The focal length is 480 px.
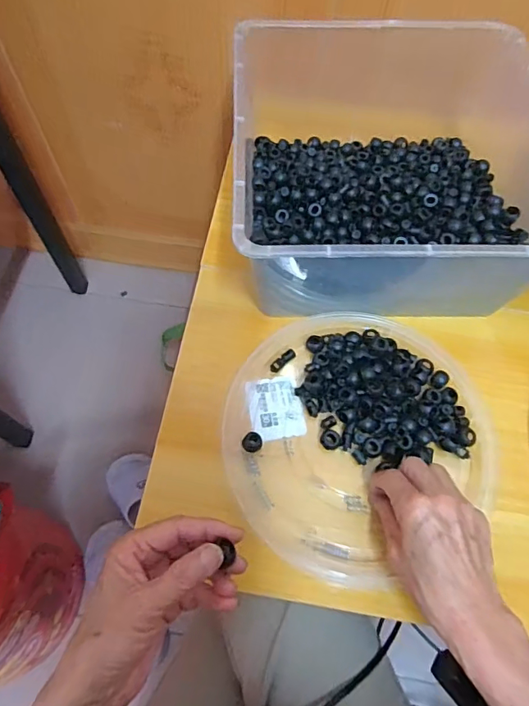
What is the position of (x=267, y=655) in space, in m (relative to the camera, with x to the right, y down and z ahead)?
(0.002, 0.248, 0.420)

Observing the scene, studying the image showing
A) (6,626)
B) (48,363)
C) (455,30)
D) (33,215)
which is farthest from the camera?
(48,363)

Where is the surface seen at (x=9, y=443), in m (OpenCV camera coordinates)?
(-0.483, 0.167, 0.912)

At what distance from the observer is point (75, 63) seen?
0.689 meters

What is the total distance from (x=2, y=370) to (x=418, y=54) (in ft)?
3.050

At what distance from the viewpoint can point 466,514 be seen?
35.9 centimetres

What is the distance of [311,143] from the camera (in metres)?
0.590

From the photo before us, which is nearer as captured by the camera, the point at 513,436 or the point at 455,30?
the point at 513,436

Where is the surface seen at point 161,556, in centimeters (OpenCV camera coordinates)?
(-6.9, 13.4, 33.0)

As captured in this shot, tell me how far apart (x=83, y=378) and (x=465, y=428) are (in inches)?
31.83

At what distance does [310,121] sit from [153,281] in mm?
609

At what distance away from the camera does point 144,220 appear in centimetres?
101.4

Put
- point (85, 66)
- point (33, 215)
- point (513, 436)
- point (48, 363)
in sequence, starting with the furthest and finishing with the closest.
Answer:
point (48, 363), point (33, 215), point (85, 66), point (513, 436)

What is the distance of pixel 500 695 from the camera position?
1.008 feet

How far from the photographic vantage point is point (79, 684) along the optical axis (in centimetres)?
27.6

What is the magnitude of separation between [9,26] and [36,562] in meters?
0.725

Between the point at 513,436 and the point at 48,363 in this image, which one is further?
the point at 48,363

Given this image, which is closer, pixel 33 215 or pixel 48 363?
pixel 33 215

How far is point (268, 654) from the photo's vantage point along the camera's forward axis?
41.9cm

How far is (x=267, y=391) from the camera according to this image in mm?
465

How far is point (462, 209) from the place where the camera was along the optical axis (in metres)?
0.500

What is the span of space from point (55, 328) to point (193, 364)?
26.97 inches

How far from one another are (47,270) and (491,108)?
92.1 centimetres
